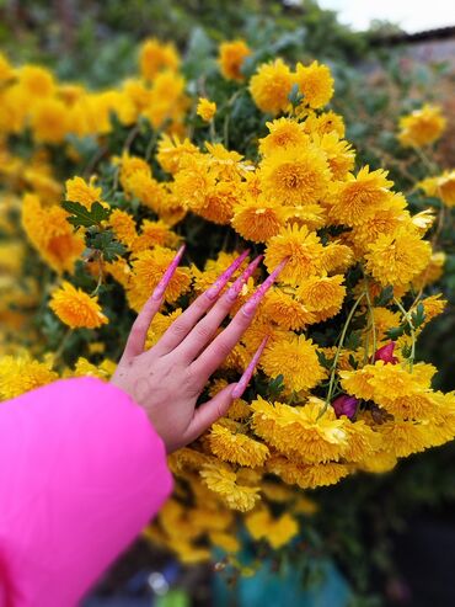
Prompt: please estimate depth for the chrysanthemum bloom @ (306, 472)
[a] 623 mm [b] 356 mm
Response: a

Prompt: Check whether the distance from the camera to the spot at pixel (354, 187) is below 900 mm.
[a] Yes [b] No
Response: a

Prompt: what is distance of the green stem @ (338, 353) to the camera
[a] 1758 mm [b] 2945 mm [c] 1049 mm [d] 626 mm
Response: d

